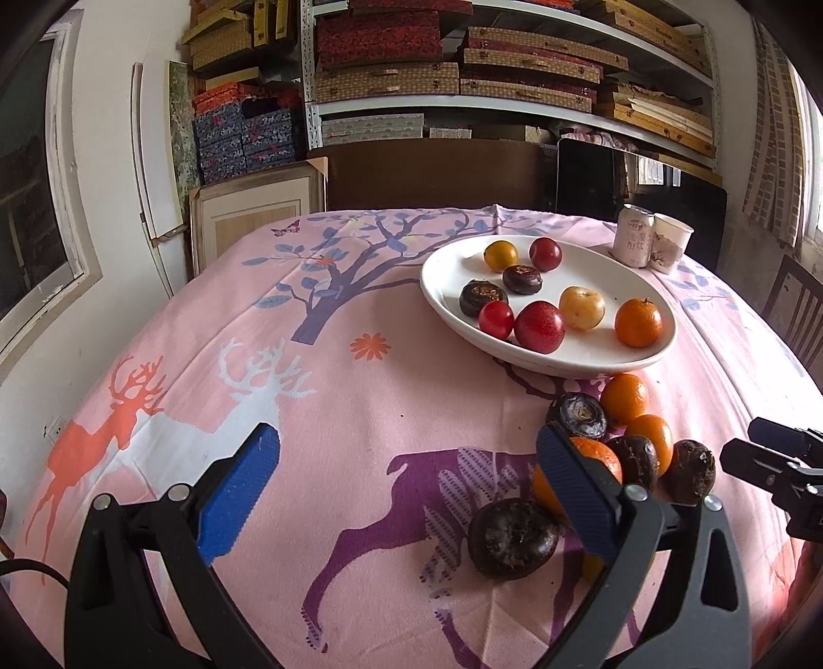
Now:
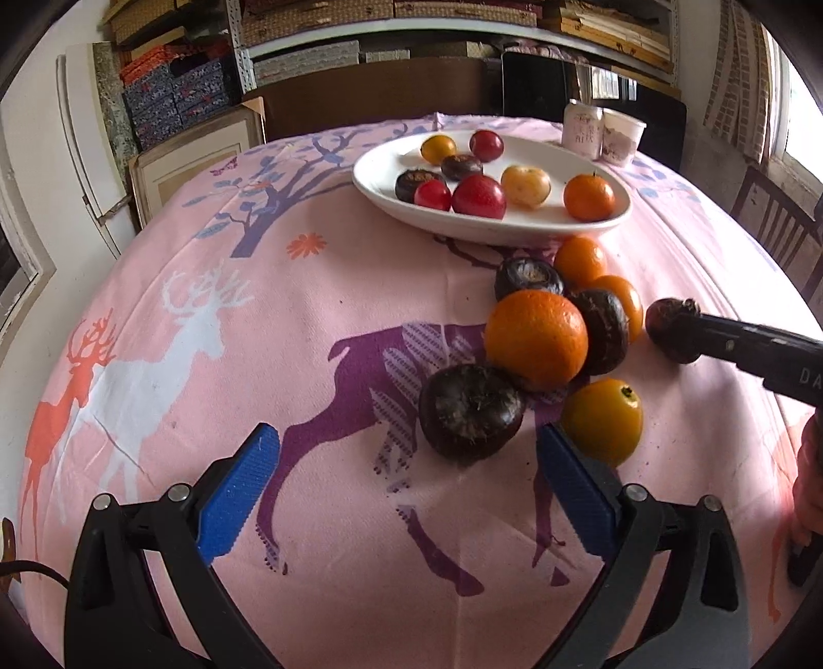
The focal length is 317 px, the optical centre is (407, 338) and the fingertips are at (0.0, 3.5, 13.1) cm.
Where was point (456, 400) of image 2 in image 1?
[504, 532]
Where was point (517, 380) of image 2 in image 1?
[558, 518]
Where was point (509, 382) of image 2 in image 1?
[550, 519]
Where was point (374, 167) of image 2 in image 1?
[440, 270]
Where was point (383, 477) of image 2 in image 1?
[428, 585]
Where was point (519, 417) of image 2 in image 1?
[553, 548]
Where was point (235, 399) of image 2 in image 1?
[292, 492]
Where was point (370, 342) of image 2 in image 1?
[427, 462]
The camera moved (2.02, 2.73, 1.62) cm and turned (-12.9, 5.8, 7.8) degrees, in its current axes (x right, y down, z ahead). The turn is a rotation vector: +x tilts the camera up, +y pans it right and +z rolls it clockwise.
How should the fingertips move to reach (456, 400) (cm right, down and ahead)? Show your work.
Same point in image 1: (504, 532)
Lens distortion: too large to triangulate
Depth ≈ 11.8 cm
Right of the camera = (x - centre x) × depth / focal length = (456 - 407) × 11.8 / 317 = 1.8 cm
Down from the camera = (y - centre y) × depth / focal length = (400 - 338) × 11.8 / 317 = 2.3 cm
Offset = (right, down, depth) - fingertips = (1.8, 2.3, 11.8) - (0.0, 3.5, 13.1) = (1.8, -1.2, -1.3) cm
Between the fingers? maybe
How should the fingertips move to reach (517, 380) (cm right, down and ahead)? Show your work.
Same point in image 1: (558, 518)
Lens distortion: too large to triangulate
Depth ≈ 12.4 cm
Right of the camera ≈ 4.5 cm
Down from the camera ≈ 1.7 cm
Offset = (right, down, depth) - fingertips = (4.5, 1.7, 12.4) - (0.0, 3.5, 13.1) = (4.5, -1.8, -0.7) cm
Between the fingers? no
